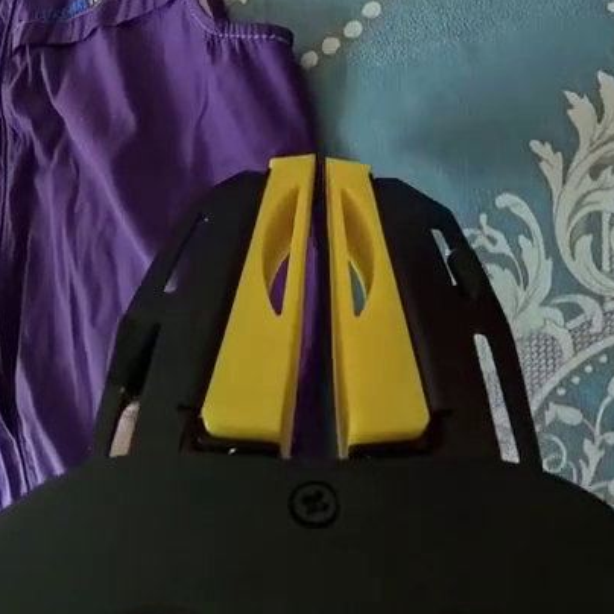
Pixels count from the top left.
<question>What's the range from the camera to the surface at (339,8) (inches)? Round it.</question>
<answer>about 9 inches</answer>
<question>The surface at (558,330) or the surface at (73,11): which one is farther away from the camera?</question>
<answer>the surface at (73,11)</answer>
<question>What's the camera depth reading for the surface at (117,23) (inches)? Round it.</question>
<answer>about 11 inches</answer>
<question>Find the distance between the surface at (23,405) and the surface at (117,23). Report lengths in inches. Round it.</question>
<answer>about 15 inches</answer>
